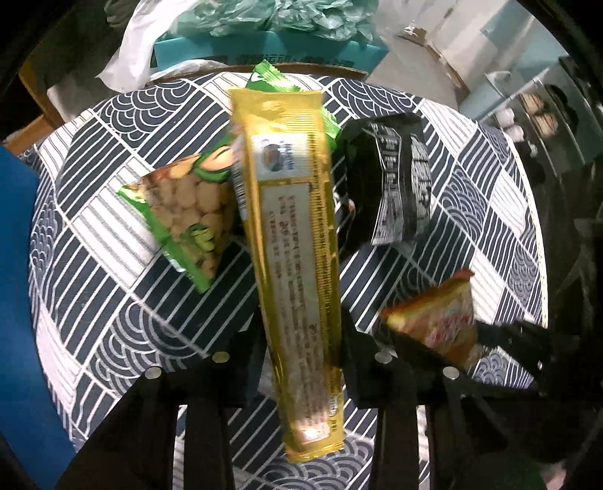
How far would I have to move to get from the spot at pixel (430,332) to the long gold snack pack @ (292,241) in a straight line?
~5 inches

At what distance from the camera does the long gold snack pack @ (292,241) appear?
~3 inches

How far is the spot at pixel (430,332) from where the picture was taken?
~5 inches

Report the depth value at the spot at pixel (146,126).
~5 inches

How far is the spot at pixel (304,184) from where the picture was taken?
~3 inches

